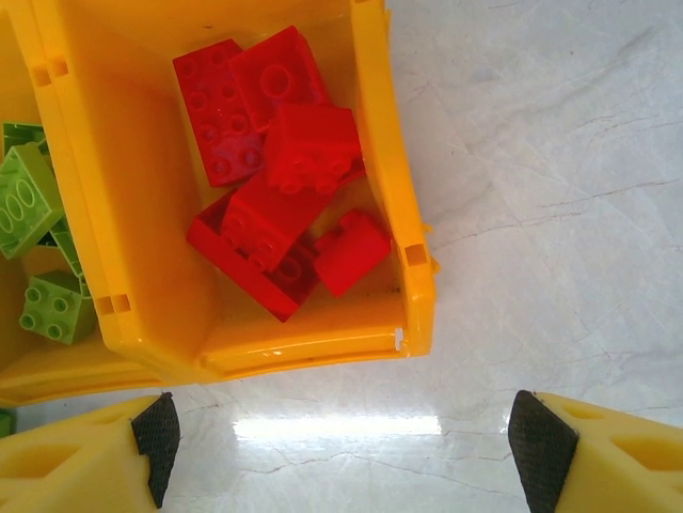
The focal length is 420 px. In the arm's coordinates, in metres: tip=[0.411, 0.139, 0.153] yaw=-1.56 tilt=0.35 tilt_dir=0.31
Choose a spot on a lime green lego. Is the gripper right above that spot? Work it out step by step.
Lime green lego: at (32, 208)
Spot straight below the gripper: (368, 293)
Error right in the image ≈ -0.155 m
Error up in the image ≈ 0.047 m
Image right, in the arm's axes = (cos(yaw), sin(yaw)) = (cos(-1.56), sin(-1.56)) = (0.011, -1.000)
Image up, in the arm's axes = (-sin(yaw), cos(yaw)) = (1.000, 0.011)
Move = error right · image right + error up · image up = -0.155 · (0.011, -1.000) + 0.047 · (1.000, 0.011) = (0.045, 0.156) m
New position = tip + move = (0.411, 0.139) + (0.045, 0.156) = (0.456, 0.295) m
Distance to move = √(0.045² + 0.156²) = 0.162 m
Lined up (within 0.02 m)? 0.162 ≥ 0.02, so no
